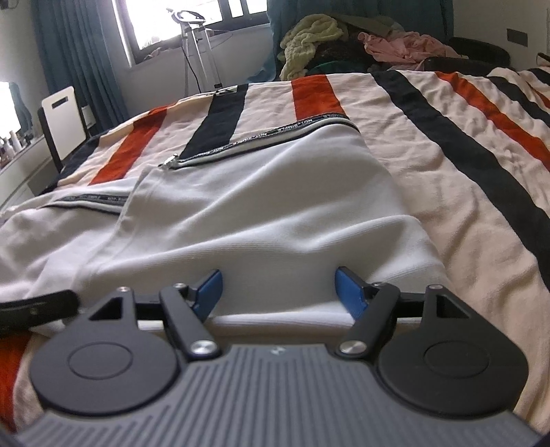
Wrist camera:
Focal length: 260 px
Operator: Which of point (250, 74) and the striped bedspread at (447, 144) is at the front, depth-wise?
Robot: Checking point (250, 74) against the striped bedspread at (447, 144), the one with less depth is the striped bedspread at (447, 144).
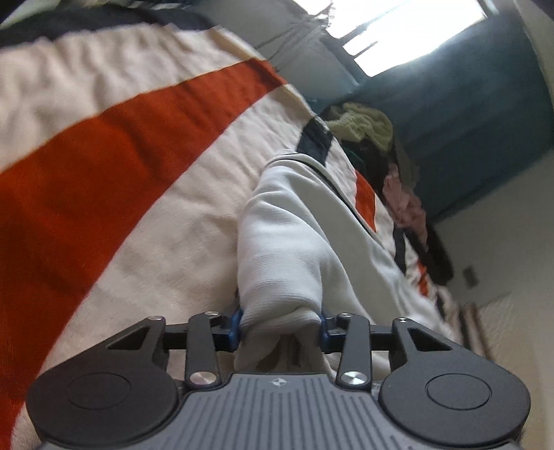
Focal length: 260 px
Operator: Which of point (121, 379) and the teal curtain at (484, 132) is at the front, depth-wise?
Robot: Checking point (121, 379) against the teal curtain at (484, 132), the one with less depth is point (121, 379).
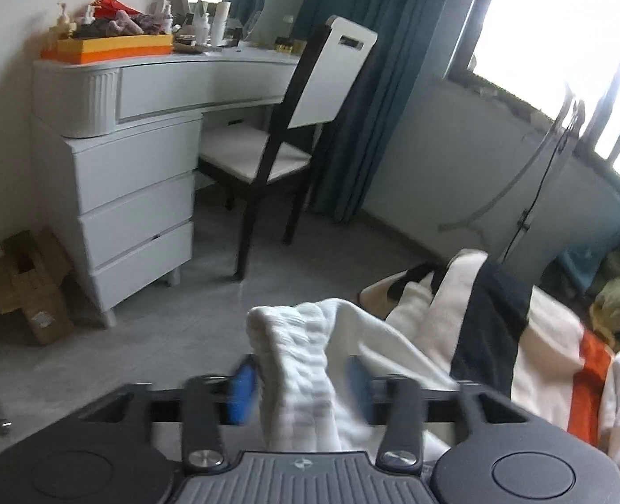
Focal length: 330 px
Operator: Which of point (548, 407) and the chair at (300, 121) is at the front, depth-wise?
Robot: Checking point (548, 407) against the chair at (300, 121), the one with less depth is point (548, 407).
